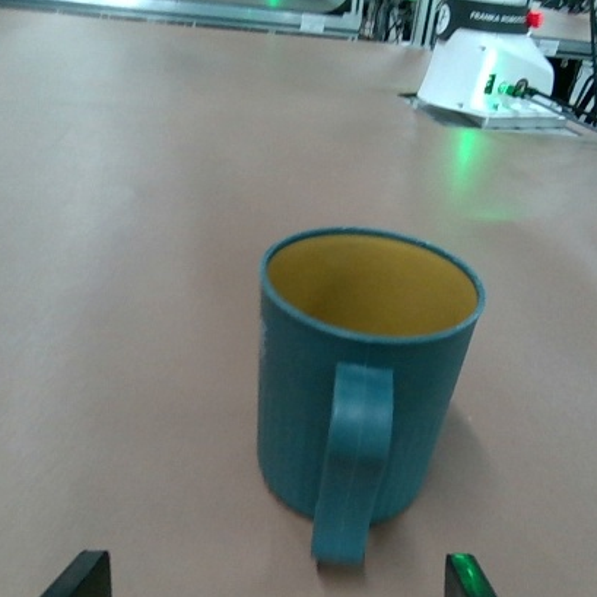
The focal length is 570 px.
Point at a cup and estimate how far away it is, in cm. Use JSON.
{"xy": [371, 313], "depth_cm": 24.0}
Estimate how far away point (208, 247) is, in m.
0.405
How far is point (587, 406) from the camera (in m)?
0.299
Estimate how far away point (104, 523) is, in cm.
21.3
